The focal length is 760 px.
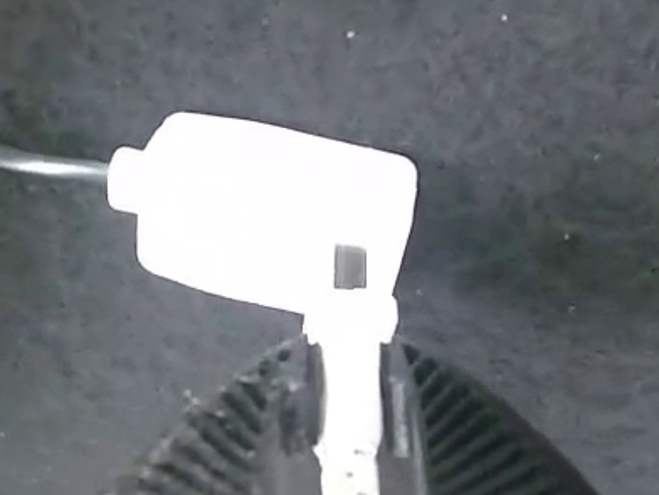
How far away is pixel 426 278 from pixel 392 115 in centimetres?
3.6

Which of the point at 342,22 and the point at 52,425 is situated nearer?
the point at 342,22

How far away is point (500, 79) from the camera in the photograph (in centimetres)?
13.0

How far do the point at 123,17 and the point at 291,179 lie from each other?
4.0 cm

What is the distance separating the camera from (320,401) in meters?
0.12

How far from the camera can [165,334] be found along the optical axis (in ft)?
0.58

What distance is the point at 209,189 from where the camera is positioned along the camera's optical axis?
14.2cm

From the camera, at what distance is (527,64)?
128 millimetres

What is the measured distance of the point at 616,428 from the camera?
0.554ft

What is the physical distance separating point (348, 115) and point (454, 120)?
19 mm

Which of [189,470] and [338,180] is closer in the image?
[189,470]

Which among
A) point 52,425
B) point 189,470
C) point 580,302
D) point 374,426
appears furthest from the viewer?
point 52,425

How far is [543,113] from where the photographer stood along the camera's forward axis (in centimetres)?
13.2

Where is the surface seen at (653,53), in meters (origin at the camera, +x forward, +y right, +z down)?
(0.123, 0.053, -0.032)

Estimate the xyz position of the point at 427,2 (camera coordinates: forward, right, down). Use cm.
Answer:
(12.5, 1.6, -4.0)

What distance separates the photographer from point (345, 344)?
124mm

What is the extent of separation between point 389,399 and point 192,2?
74 mm

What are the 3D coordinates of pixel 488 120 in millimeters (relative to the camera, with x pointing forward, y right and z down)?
(134, 28, -23)

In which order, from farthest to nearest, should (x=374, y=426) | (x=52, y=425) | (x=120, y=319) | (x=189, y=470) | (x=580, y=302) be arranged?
(x=52, y=425) → (x=120, y=319) → (x=580, y=302) → (x=374, y=426) → (x=189, y=470)

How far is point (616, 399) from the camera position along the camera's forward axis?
0.16 metres

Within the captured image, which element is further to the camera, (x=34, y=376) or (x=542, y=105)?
(x=34, y=376)

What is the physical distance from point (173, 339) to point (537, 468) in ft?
0.34

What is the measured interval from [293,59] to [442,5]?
0.03 m
